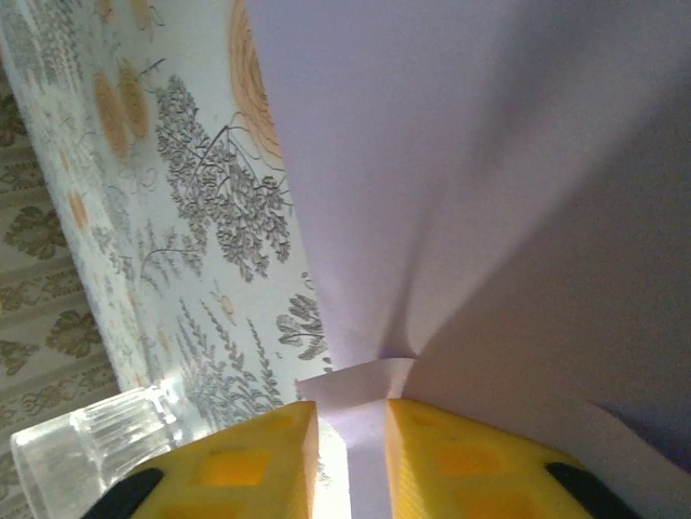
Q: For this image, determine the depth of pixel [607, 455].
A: 6.0 cm
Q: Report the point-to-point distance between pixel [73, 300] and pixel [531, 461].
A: 62.1 cm
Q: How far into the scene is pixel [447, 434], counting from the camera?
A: 7.3 cm
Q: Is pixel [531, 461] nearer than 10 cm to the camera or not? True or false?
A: true
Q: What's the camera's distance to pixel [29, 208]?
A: 50.7 cm
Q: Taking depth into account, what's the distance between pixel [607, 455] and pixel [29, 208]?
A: 62.3 cm
